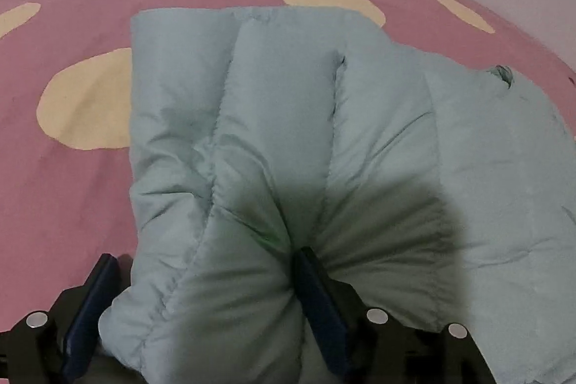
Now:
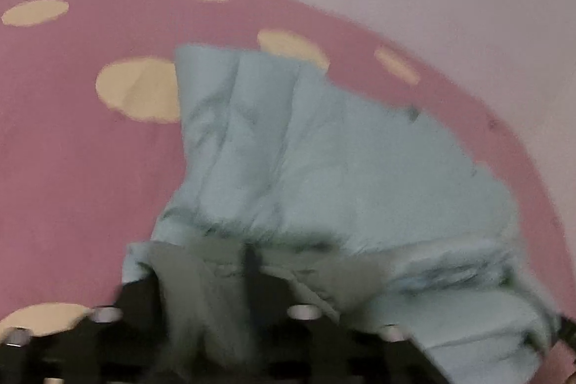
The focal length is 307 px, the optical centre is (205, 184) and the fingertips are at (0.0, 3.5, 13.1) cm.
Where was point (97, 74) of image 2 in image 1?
[44, 87]
